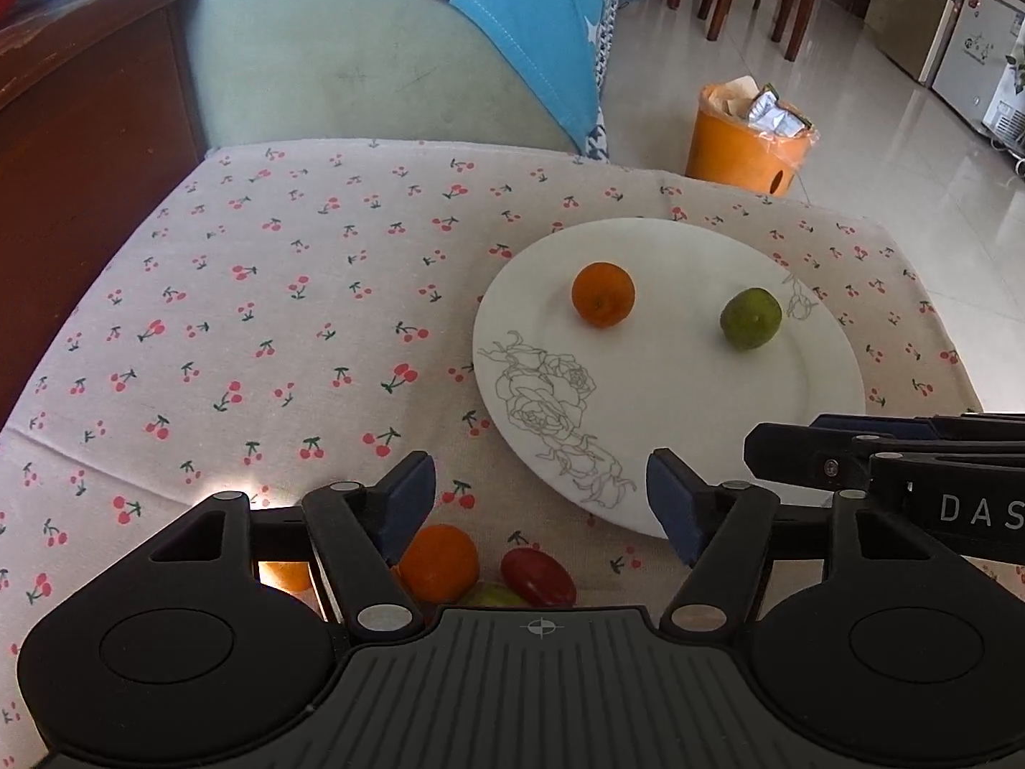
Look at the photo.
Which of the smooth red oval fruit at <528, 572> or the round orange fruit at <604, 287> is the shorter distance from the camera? the smooth red oval fruit
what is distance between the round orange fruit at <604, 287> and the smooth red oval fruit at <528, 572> About 14.8 centimetres apart.
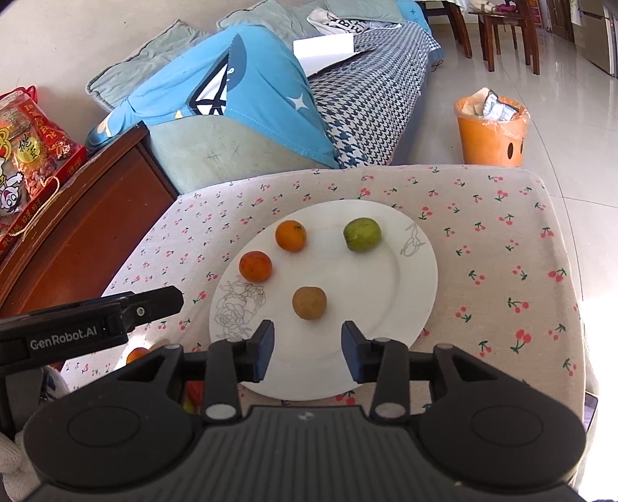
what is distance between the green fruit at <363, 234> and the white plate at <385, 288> About 4.9 centimetres apart.
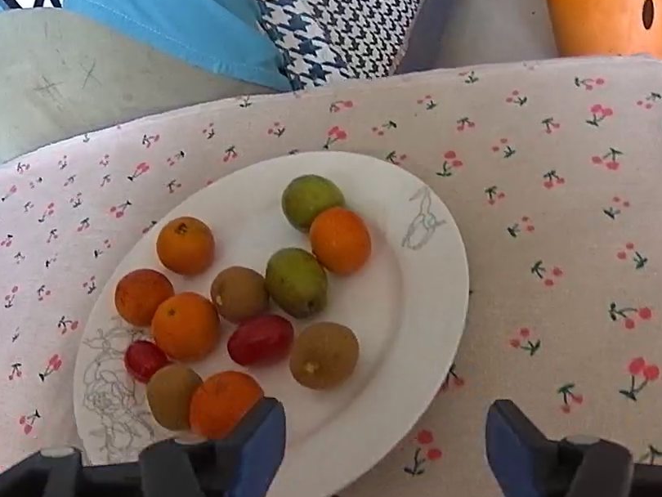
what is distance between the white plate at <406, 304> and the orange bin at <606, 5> About 55.1 centimetres apart.
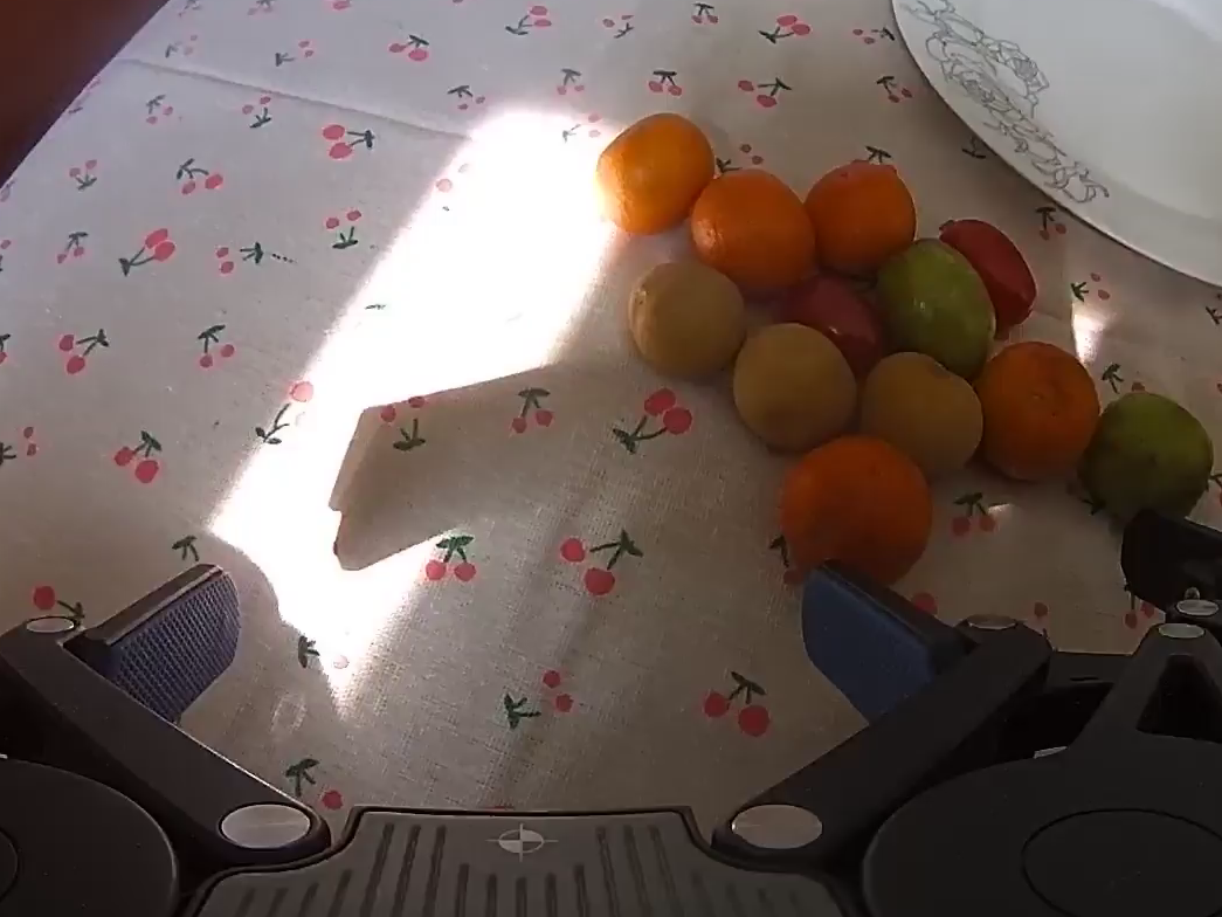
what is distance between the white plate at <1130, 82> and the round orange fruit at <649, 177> About 19.5 centimetres apart.
